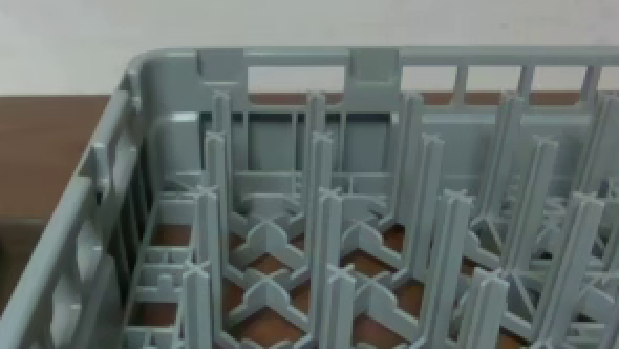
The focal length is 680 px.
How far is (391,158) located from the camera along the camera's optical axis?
434mm

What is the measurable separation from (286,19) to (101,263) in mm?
335

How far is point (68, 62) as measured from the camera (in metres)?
0.582

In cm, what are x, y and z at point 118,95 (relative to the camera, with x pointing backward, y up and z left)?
(-35.7, 4.2, 10.3)

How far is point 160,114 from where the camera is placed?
426mm

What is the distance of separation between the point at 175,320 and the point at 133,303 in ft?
0.076

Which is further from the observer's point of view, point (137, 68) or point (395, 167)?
point (395, 167)

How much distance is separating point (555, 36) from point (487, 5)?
63 mm

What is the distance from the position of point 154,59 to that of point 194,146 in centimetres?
6.3

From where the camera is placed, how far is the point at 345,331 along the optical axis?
25.4 centimetres

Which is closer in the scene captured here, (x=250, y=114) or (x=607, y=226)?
(x=607, y=226)

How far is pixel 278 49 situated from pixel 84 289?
0.675 feet

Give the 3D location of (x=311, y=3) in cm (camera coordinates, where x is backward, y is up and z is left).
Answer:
(-56.9, 14.0, 0.1)

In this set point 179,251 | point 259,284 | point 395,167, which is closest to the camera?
point 259,284

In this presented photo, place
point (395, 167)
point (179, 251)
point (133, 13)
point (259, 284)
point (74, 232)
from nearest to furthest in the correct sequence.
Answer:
point (74, 232), point (259, 284), point (179, 251), point (395, 167), point (133, 13)

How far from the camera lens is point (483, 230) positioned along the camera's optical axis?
0.418 m

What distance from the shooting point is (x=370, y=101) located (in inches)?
16.43

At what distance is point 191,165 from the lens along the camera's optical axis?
440 mm

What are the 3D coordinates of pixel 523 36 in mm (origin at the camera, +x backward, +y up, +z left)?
(-592, 112, -171)

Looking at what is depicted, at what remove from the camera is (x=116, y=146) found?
1.114 ft

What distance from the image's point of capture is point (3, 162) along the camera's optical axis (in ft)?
1.605

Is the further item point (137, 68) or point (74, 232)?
point (137, 68)

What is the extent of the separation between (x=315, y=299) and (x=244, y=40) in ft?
1.070
